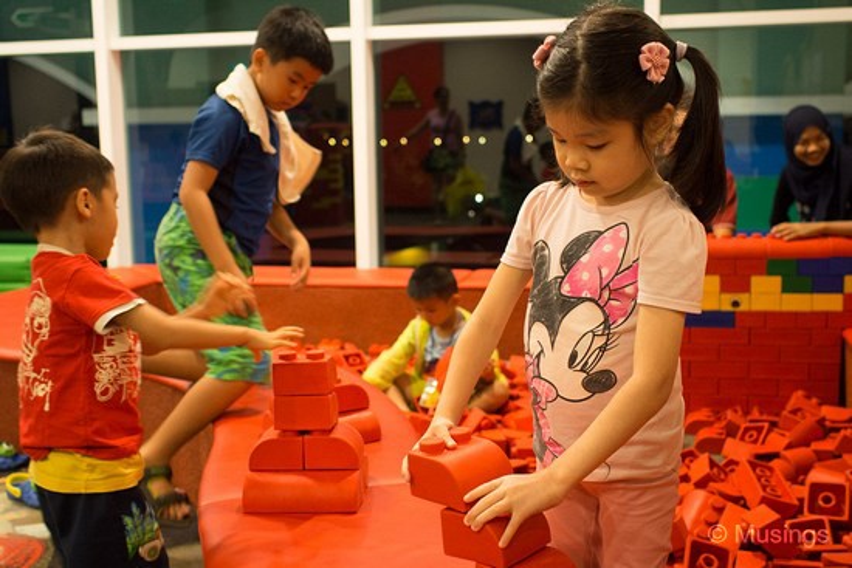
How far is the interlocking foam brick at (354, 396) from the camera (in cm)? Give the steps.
Endpoints: (337, 398), (369, 398)
True size ≈ 8.6 cm
Size in pixels = 369 - 337 = 32 px
Focal length ≈ 960 px
Depth = focal length * true size / size in pixels = 960 * 8.6 / 32 = 258.0 cm
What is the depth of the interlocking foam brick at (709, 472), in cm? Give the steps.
Endpoints: (688, 473), (726, 473)
True size ≈ 11.5 cm
Size in pixels = 726 - 688 = 38 px
Depth = focal length * true size / size in pixels = 960 * 11.5 / 38 = 290.5 cm
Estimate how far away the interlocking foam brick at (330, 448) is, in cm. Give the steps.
Endpoints: (303, 446), (364, 446)
True size ≈ 13.1 cm
Size in pixels = 364 - 303 = 61 px
Depth = focal length * true size / size in pixels = 960 * 13.1 / 61 = 206.2 cm
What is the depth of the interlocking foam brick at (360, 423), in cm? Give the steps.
Endpoints: (348, 413), (378, 441)
True size ≈ 10.8 cm
Size in pixels = sqrt((378 - 348)^2 + (441 - 413)^2) = 41 px
Depth = focal length * true size / size in pixels = 960 * 10.8 / 41 = 252.9 cm
